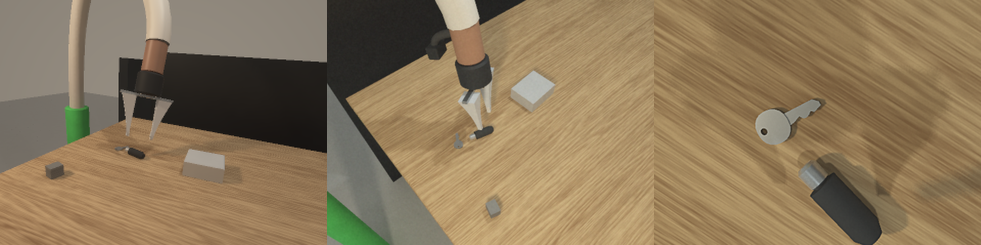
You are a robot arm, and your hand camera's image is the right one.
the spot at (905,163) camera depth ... 0.185m
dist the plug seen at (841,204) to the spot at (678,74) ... 0.118m
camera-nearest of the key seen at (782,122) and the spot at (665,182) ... the key seen at (782,122)
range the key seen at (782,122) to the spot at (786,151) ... 0.018m
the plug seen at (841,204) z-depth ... 0.181m
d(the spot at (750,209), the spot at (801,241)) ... 0.037m
